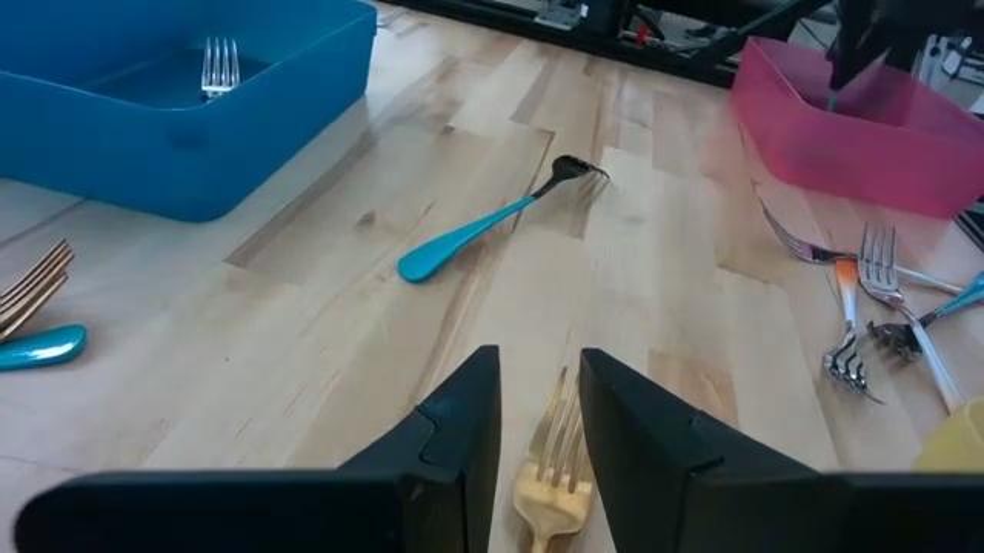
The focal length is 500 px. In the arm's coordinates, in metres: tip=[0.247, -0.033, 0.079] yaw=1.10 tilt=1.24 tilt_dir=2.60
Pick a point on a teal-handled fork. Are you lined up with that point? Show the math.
Teal-handled fork: at (432, 254)
Going straight down, the gripper lands at: (473, 547)
Offset right in the picture ≈ -0.030 m
Offset up in the picture ≈ 0.149 m
Picture right, in the arm's axes = (cos(yaw), sin(yaw)) = (cos(1.10), sin(1.10)) = (0.454, 0.891)
Picture up, in the arm's axes = (-sin(yaw), cos(yaw)) = (-0.891, 0.454)
Move = offset right × picture right + offset up × picture up = -0.030 × (0.454, 0.891) + 0.149 × (-0.891, 0.454) = (-0.146, 0.041) m
Goal = tip + move = (0.247, -0.033) + (-0.146, 0.041) = (0.101, 0.008) m
Length of the move = √((-0.146)² + 0.041²) = 0.152 m
Lined up (within 0.02 m)? 0.152 ≥ 0.02, so no
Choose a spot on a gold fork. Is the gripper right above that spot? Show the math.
Gold fork: at (555, 478)
Going straight down, the gripper lands at: (473, 547)
Offset right in the picture ≈ 0.028 m
Offset up in the picture ≈ 0.022 m
Picture right, in the arm's axes = (cos(yaw), sin(yaw)) = (cos(1.10), sin(1.10)) = (0.454, 0.891)
Picture up, in the arm's axes = (-sin(yaw), cos(yaw)) = (-0.891, 0.454)
Move = offset right × picture right + offset up × picture up = 0.028 × (0.454, 0.891) + 0.022 × (-0.891, 0.454) = (-0.007, 0.035) m
Goal = tip + move = (0.247, -0.033) + (-0.007, 0.035) = (0.240, 0.002) m
Length of the move = √((-0.007)² + 0.035²) = 0.036 m
Lined up (within 0.02 m)? 0.036 ≥ 0.02, so no
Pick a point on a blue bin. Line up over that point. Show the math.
Blue bin: at (114, 139)
Going straight down, the gripper lands at: (473, 547)
Offset right in the picture ≈ -0.185 m
Offset up in the picture ≈ 0.150 m
Picture right, in the arm's axes = (cos(yaw), sin(yaw)) = (cos(1.10), sin(1.10)) = (0.454, 0.891)
Picture up, in the arm's axes = (-sin(yaw), cos(yaw)) = (-0.891, 0.454)
Move = offset right × picture right + offset up × picture up = -0.185 × (0.454, 0.891) + 0.150 × (-0.891, 0.454) = (-0.218, -0.097) m
Goal = tip + move = (0.247, -0.033) + (-0.218, -0.097) = (0.029, -0.130) m
Length of the move = √((-0.218)² + (-0.097)²) = 0.239 m
Lined up to begin with (within 0.02 m)? 0.239 ≥ 0.02, so no
